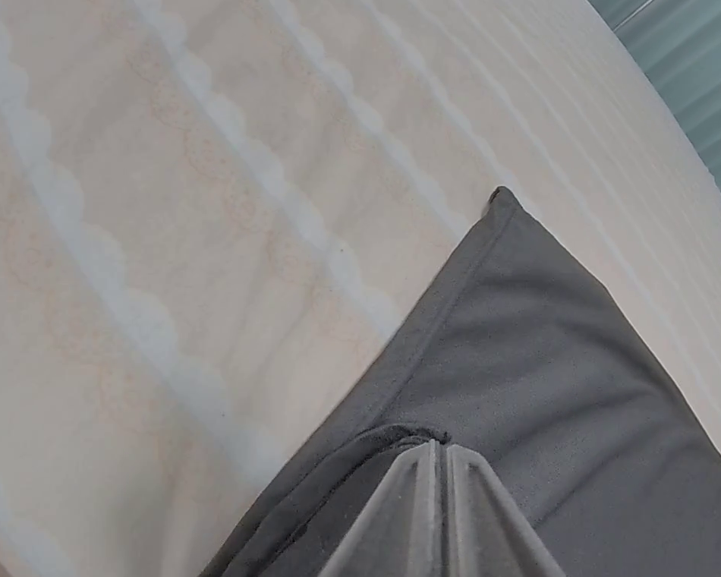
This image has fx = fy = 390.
How far are pixel <665, 425> and pixel <568, 208> from each other (inches)? Return JSON. Answer: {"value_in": 7.7}
Please estimate how far pixel <242, 507> lies from pixel <545, 15>. I need it in inches. Return JSON. Answer: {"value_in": 28.1}
From this vantage point, how far off is pixel <242, 507> (inches)? Return JSON. Answer: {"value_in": 4.9}
camera to pixel <568, 208> distance pls
I need it in inches. Return JSON. Answer: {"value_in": 11.3}
In terms of distance to the camera, which is greater: pixel <203, 287> or pixel <650, 413>? Return JSON. Answer: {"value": "pixel <650, 413>"}
Camera distance of pixel <246, 209> (inches)? Return JSON. Answer: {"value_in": 6.3}
Next, the distance between pixel <650, 413> and pixel <246, 209>. I need it in inches. Return JSON. Answer: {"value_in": 11.8}
i need the depth for pixel <545, 15>
I need it in inches. Return JSON. Answer: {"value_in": 19.6}
